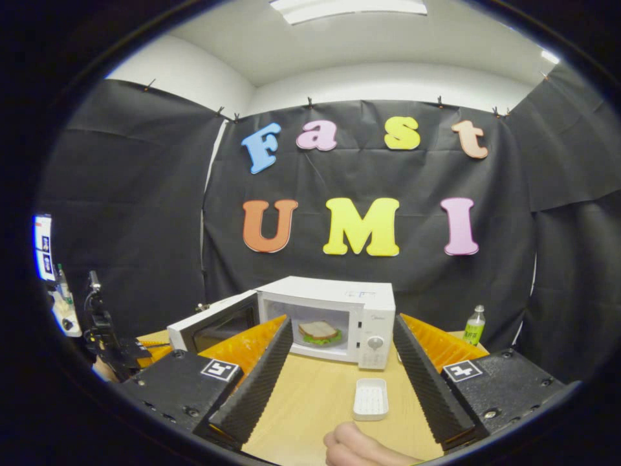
[INFO] farther from viewpoint the surface at 440,142 vs the microwave at pixel 336,320: the surface at 440,142
[INFO] nearer of the surface at 370,94 and the surface at 383,291: the surface at 383,291
[INFO] camera range to the surface at 233,149: 112.1 cm
[INFO] camera depth of the surface at 182,131: 101.4 cm
[INFO] measured distance the microwave at pixel 336,320 to the surface at 372,243: 42.8 cm
[INFO] the surface at 372,243 depth from viewpoint: 89.7 cm
[INFO] the surface at 323,173 z distance from camera: 102.3 cm
